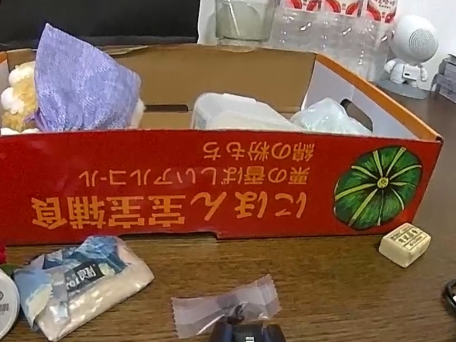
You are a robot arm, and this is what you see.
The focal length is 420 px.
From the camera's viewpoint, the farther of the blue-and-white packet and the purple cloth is the purple cloth.
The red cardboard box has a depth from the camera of 0.22 metres.
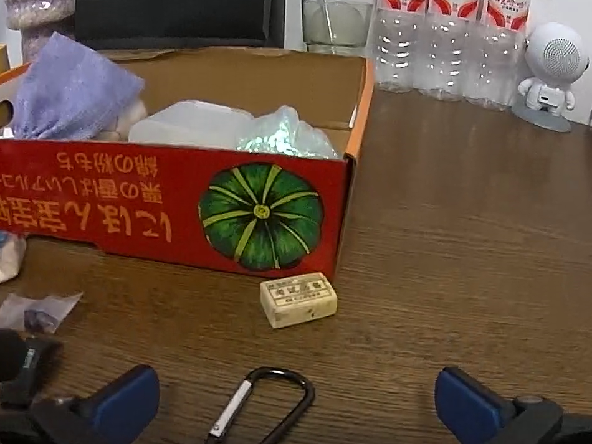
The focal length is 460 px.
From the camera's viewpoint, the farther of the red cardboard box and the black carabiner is the red cardboard box.
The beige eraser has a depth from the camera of 0.21 metres.
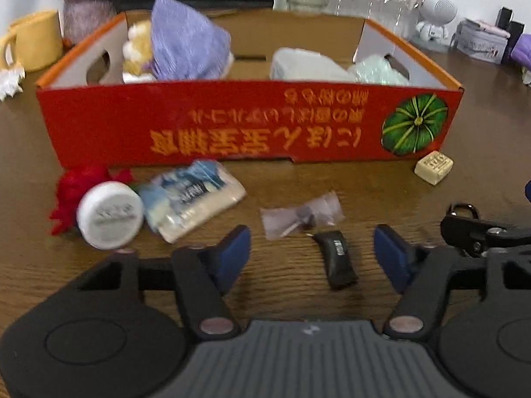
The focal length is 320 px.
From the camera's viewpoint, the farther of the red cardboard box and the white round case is the red cardboard box.
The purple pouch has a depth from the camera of 0.28 metres.
